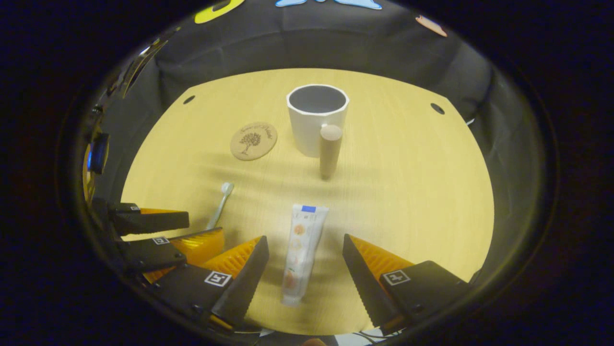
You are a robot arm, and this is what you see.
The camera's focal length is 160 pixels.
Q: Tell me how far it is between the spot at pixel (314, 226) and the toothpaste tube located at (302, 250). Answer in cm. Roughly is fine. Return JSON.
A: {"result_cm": 3}
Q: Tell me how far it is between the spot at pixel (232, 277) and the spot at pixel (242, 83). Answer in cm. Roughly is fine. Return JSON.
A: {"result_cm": 49}
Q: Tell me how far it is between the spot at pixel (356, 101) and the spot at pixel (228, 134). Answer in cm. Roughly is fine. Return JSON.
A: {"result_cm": 26}
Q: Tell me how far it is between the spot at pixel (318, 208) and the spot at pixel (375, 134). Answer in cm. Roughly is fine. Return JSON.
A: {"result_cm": 16}
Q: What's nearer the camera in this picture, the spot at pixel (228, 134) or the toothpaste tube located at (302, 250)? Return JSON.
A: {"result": "toothpaste tube located at (302, 250)"}
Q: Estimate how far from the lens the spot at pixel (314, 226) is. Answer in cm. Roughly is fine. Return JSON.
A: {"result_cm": 15}
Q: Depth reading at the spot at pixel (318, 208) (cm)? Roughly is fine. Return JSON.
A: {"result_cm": 17}
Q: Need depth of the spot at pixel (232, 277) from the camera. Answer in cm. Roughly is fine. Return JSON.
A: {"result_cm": 7}
